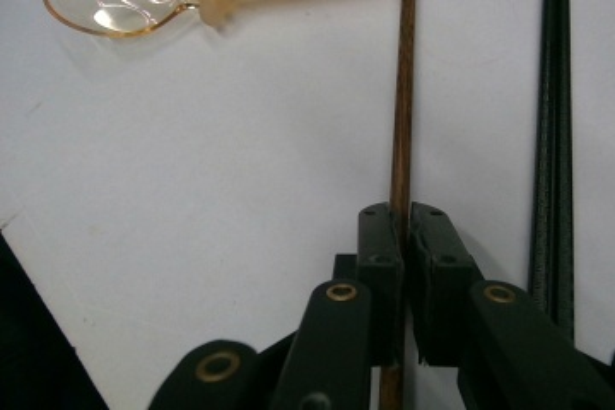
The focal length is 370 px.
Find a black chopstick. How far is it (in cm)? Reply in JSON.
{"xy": [554, 154], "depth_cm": 11.6}
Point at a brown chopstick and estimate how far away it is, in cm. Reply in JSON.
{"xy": [402, 120], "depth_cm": 12.5}
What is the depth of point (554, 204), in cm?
11.1
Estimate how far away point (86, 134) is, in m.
0.133
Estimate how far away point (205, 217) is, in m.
0.119
